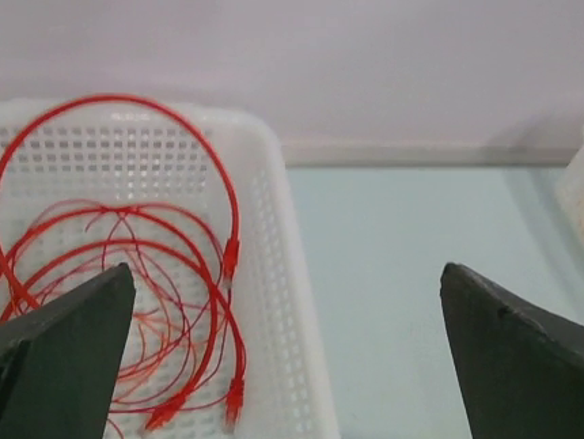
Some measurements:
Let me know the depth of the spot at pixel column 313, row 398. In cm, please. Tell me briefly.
Roughly 35.7 cm from the viewpoint.
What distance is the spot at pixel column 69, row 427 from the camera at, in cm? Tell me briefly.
10.7 cm from the camera.
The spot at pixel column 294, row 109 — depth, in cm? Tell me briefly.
It's about 51.7 cm away.
